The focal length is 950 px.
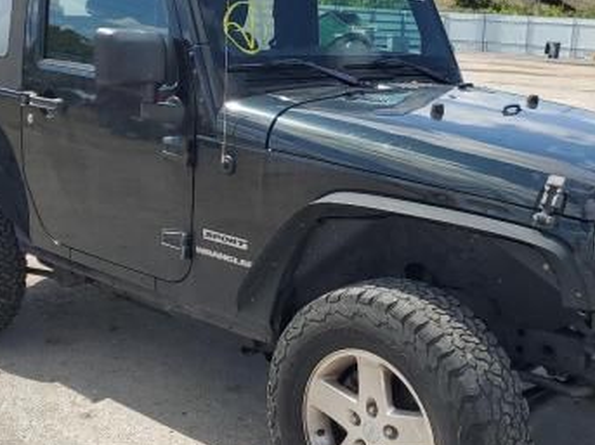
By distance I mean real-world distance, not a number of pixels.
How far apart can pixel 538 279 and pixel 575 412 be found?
5.19 feet

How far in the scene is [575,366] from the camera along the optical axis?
2.96m

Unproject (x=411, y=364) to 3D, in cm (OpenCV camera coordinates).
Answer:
(34, 42, 278)

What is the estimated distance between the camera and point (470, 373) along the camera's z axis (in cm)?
269

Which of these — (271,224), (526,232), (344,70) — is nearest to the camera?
(526,232)

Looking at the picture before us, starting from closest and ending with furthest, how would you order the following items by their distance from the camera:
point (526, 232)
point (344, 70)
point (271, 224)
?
1. point (526, 232)
2. point (271, 224)
3. point (344, 70)

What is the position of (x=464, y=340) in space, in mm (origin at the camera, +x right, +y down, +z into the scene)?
(485, 344, 2748)

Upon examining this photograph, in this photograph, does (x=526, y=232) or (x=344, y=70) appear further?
(x=344, y=70)

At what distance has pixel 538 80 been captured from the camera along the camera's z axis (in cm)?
2690

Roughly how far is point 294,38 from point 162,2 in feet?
1.75

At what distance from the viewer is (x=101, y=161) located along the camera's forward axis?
387 centimetres

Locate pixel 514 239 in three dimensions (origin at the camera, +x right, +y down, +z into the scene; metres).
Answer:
(0.63, 0.05, 2.74)

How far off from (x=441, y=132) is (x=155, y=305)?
1.47m

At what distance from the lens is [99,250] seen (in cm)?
401

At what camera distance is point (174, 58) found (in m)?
3.51

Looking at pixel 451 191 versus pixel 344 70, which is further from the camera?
pixel 344 70

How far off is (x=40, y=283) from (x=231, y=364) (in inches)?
66.1

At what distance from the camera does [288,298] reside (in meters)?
3.47

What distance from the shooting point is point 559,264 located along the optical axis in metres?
2.69

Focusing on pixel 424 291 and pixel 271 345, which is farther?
pixel 271 345

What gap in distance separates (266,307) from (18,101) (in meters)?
1.60

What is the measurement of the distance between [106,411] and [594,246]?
91.1 inches

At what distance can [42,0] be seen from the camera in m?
4.17
